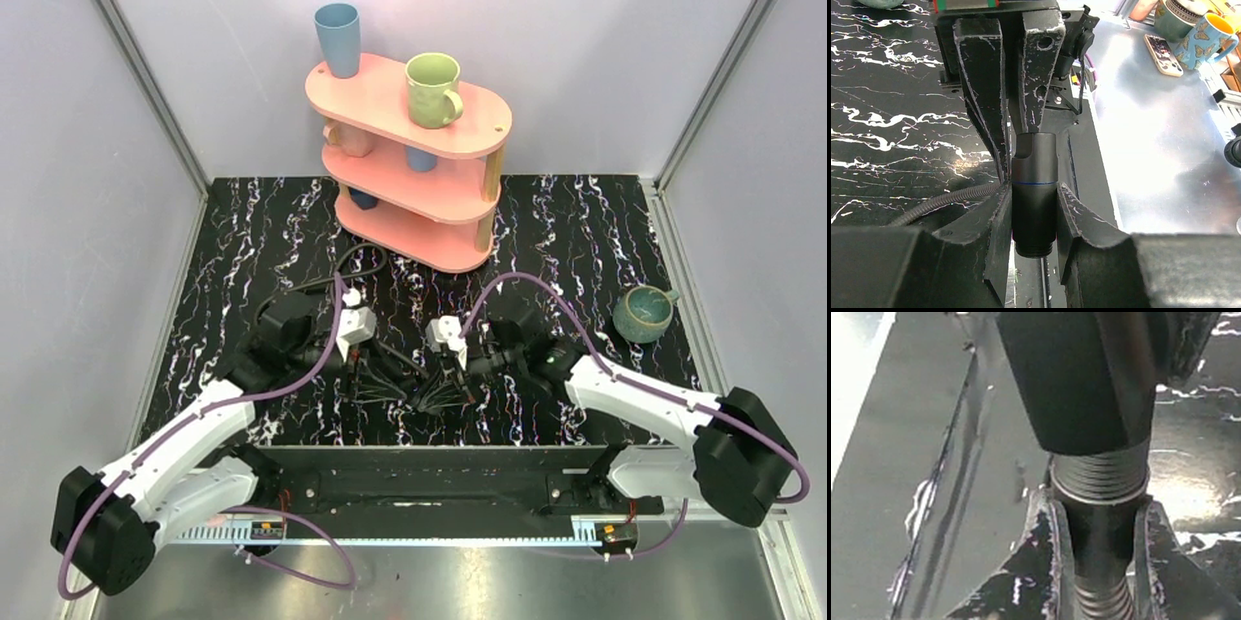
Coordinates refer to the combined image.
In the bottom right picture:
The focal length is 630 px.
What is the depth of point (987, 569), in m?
0.313
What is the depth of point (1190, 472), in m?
0.318
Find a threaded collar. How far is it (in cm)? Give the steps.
Pixel: (1094, 471)
Edges: (1054, 484), (1147, 469)
Size in pixels = sqrt((1147 - 1054)^2 + (484 - 469)^2) = 94 px
Actual size ≈ 1.9 cm
Depth = focal length * actual size / size in pixels = 630 * 1.9 / 94 = 12.7 cm
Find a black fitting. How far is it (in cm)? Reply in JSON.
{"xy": [1081, 332], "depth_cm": 8.4}
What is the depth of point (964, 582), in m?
0.312
